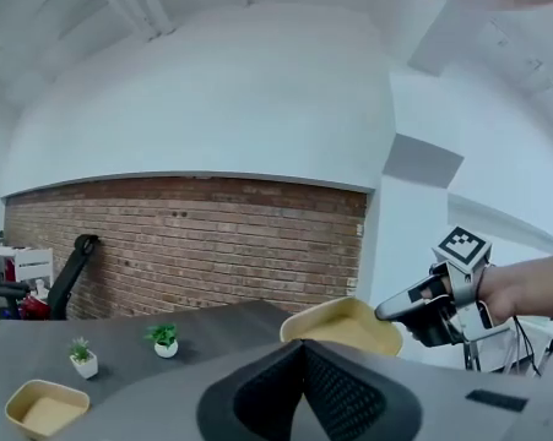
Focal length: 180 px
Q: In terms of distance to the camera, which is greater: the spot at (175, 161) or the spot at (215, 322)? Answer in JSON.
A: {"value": "spot at (175, 161)"}
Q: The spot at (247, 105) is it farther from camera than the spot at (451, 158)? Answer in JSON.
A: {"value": true}
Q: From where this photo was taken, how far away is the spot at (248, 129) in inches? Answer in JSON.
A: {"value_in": 38.4}
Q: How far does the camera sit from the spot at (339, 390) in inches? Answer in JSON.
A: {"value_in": 2.2}
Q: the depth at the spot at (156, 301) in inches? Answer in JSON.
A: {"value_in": 41.3}
